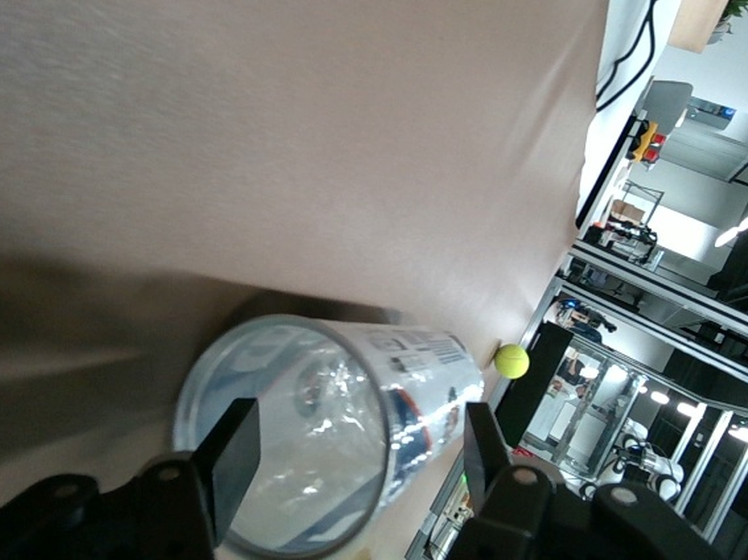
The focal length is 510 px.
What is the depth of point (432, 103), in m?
0.242
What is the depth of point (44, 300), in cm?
11.1
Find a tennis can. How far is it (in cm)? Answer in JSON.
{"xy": [323, 428], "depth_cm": 19.3}
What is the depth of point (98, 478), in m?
0.151
